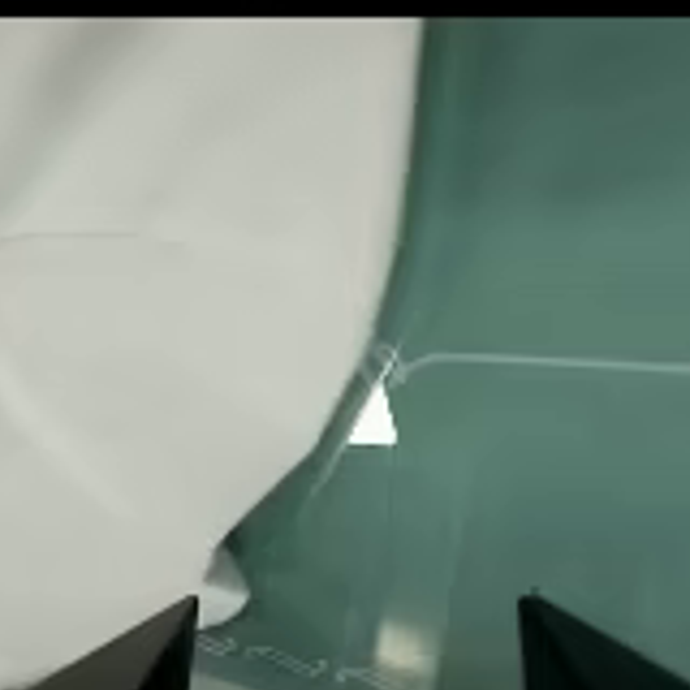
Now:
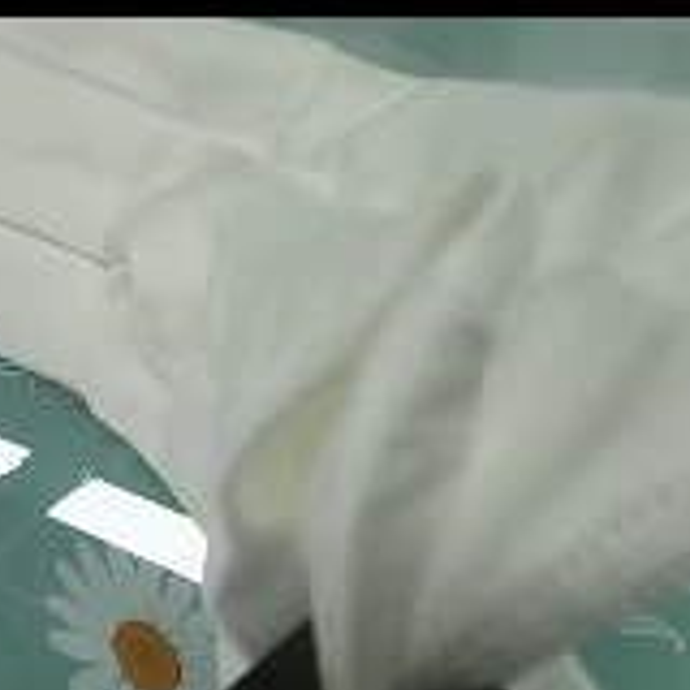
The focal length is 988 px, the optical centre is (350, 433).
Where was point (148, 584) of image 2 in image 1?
out of view
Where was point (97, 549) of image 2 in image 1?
out of view
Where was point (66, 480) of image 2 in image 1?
out of view
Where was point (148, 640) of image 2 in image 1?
out of view
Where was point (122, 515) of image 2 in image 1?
out of view
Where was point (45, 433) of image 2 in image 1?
out of view
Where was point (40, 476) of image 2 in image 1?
out of view
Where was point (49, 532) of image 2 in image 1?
out of view
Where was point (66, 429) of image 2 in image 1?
out of view
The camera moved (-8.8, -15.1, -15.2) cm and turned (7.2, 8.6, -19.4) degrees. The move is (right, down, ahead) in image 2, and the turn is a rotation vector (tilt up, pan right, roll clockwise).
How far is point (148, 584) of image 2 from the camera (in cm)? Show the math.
Match in image 1: out of view, so can't triangulate
Estimated depth ≈ 43.1 cm
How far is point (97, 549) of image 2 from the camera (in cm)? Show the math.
Match in image 1: out of view, so can't triangulate
Estimated depth ≈ 44.0 cm
